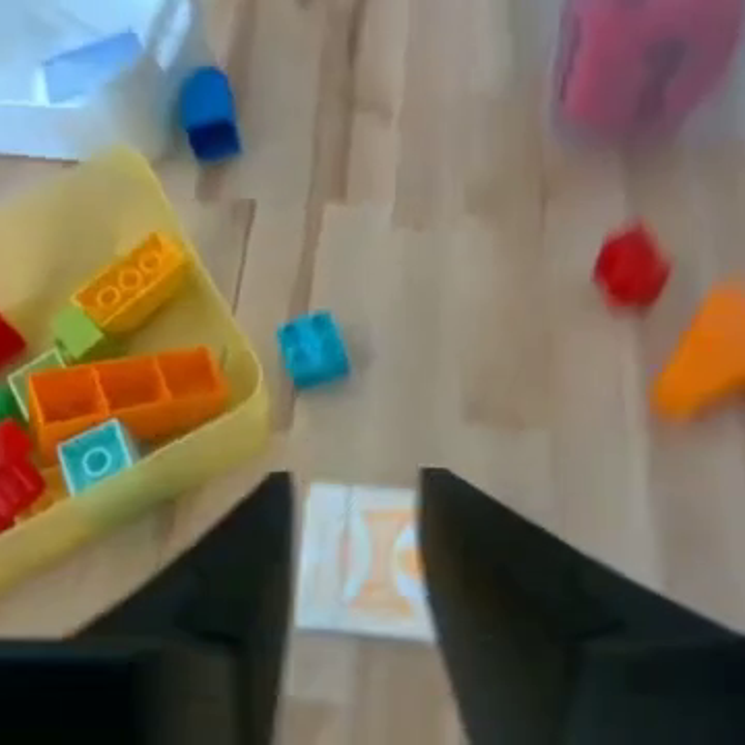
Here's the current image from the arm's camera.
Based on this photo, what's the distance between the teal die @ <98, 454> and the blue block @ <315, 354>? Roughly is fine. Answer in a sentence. Going straight from the teal die @ <98, 454> to the blue block @ <315, 354> covers 121 mm.
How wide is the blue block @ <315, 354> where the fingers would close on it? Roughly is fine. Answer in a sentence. The blue block @ <315, 354> is roughly 32 mm across.
